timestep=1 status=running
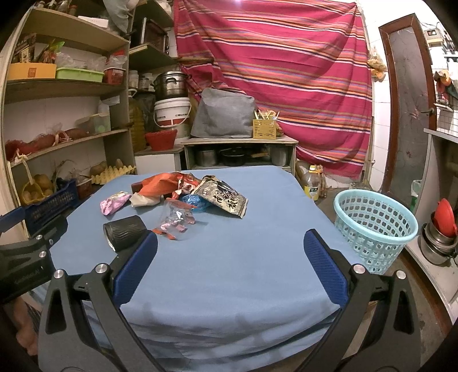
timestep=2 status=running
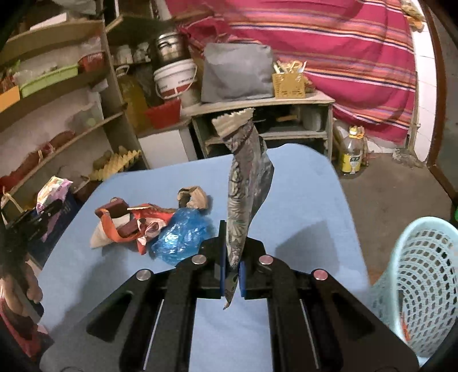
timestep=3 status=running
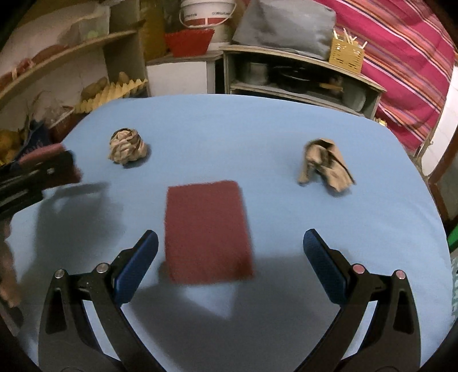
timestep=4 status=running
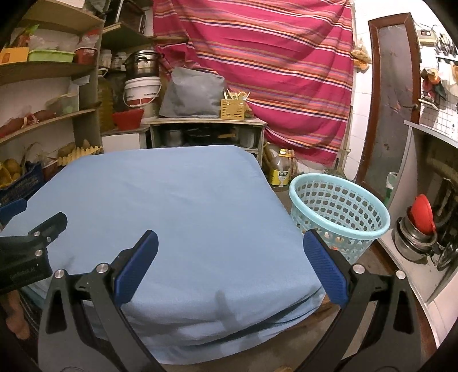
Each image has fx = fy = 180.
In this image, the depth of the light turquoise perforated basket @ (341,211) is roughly 0.43 metres.
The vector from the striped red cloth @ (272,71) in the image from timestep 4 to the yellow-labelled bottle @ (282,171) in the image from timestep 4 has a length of 0.85 metres.
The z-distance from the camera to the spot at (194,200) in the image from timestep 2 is 0.32 metres.
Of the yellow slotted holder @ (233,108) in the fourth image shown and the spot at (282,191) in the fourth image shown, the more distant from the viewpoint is the spot at (282,191) in the fourth image shown.
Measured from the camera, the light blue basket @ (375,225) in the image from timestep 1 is 0.39 metres away.
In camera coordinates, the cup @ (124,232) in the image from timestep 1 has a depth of 0.27 metres.
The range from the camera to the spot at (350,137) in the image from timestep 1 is 1.38 metres.
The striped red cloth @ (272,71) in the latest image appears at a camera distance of 1.24 metres.
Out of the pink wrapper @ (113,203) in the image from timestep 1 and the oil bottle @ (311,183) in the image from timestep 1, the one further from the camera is the oil bottle.
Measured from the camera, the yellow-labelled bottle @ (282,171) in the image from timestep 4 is 1.36 metres away.
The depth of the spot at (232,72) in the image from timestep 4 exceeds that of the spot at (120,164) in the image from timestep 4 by 0.74 metres.
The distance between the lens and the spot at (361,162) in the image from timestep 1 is 1.46 metres.
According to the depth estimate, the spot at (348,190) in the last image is 0.41 metres from the camera.
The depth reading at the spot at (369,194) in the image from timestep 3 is 0.16 metres.
